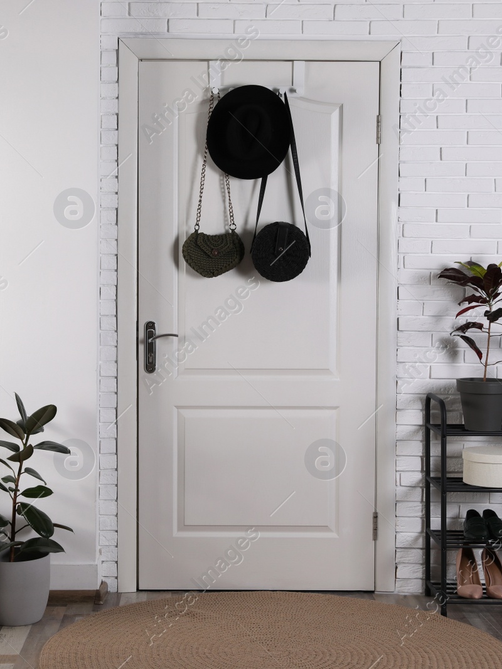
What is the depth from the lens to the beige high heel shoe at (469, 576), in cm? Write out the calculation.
Opposite edges: (469, 548), (469, 598)
Physical span across the line of sight ≈ 19.1 cm
Span in pixels = 598 - 548 = 50 px
Focal length ≈ 730 px
Distance from the camera = focal length × physical span / span in pixels = 730 × 19.1 / 50 = 278.9 cm
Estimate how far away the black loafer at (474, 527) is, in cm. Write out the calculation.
Opposite edges: (473, 509), (473, 541)
Physical span across the line of sight ≈ 12.1 cm
Span in pixels = 541 - 509 = 32 px
Distance from the camera = focal length × physical span / span in pixels = 730 × 12.1 / 32 = 276.0 cm
